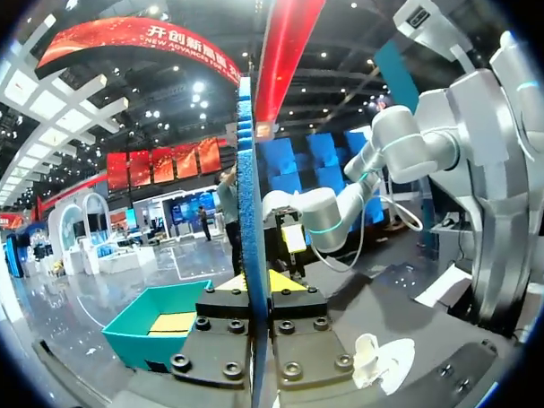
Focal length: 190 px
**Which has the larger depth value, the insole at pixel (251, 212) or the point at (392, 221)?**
the point at (392, 221)

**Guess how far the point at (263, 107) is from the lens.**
5.5 m

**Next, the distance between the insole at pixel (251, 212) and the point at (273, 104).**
6.2 m

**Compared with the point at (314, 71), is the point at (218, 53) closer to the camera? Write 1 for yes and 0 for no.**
1

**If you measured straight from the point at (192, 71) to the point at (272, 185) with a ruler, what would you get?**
4.1 m

